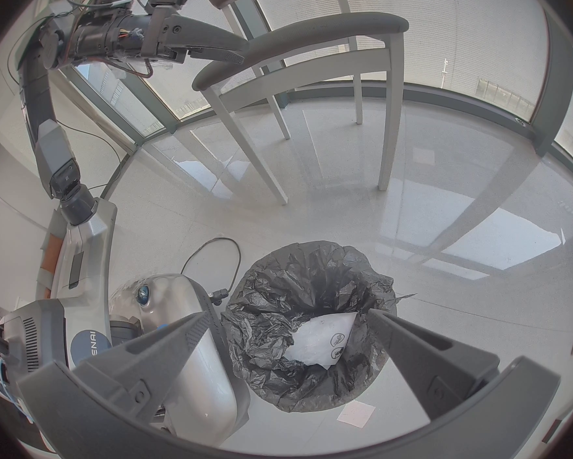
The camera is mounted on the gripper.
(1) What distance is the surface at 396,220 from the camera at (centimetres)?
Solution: 43 cm
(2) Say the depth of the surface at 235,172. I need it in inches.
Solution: 30 in
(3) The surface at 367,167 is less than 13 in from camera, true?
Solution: no
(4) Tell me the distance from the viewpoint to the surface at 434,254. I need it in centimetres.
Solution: 36 cm
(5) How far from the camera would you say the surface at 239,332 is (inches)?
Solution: 8 in
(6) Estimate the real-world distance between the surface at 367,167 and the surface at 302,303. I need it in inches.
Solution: 20 in
